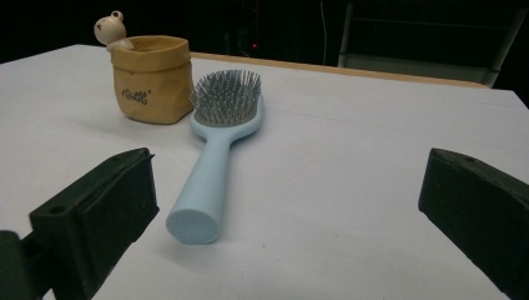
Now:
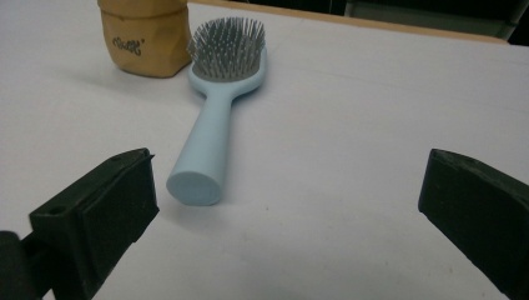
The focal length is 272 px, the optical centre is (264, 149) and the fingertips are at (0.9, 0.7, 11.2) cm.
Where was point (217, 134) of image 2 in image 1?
[215, 174]
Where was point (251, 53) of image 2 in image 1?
[248, 100]
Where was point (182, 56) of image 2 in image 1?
[185, 105]
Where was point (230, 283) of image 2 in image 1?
out of view
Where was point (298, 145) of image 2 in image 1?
[295, 184]
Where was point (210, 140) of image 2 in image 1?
[209, 180]
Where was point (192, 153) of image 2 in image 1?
[192, 191]
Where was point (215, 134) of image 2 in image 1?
[213, 174]
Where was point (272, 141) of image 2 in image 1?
[269, 181]
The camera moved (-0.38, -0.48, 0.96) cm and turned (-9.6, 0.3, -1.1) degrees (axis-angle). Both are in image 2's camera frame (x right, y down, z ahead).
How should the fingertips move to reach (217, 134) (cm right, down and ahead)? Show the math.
Same point in image 1: (215, 174)
Lens distortion: small
Without the rotation = (215, 174) rotated by (9.6, -0.3, 1.1) degrees = (214, 127)
Parallax in y = 127 − 134 = -7 px, too small to triangulate
Estimated depth ≈ 17.3 cm
Right of the camera = (x − centre x) × depth ÷ focal length = (217 − 264) × 17.3 ÷ 272 = -3.0 cm
Down from the camera = (y − centre y) × depth ÷ focal length = (134 − 149) × 17.3 ÷ 272 = -1.0 cm
From the fingertips = (right, down, depth) − fingertips = (-3.0, -1.0, 17.3) − (0.9, 0.7, 11.2) = (-3.9, -1.7, 6.1) cm
Is that point where the fingertips would close? no
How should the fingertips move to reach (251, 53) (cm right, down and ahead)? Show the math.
Same point in image 1: (248, 100)
Lens distortion: small
Without the rotation = (248, 100) rotated by (9.6, -0.3, 1.1) degrees = (247, 51)
Parallax in x = 247 − 251 = -4 px, too small to triangulate
Estimated depth ≈ 23.9 cm
Right of the camera = (x − centre x) × depth ÷ focal length = (251 − 264) × 23.9 ÷ 272 = -1.1 cm
Down from the camera = (y − centre y) × depth ÷ focal length = (53 − 149) × 23.9 ÷ 272 = -8.4 cm
From the fingertips = (right, down, depth) − fingertips = (-1.1, -8.4, 23.9) − (0.9, 0.7, 11.2) = (-2.0, -9.1, 12.7) cm
Is that point where the fingertips would close? no
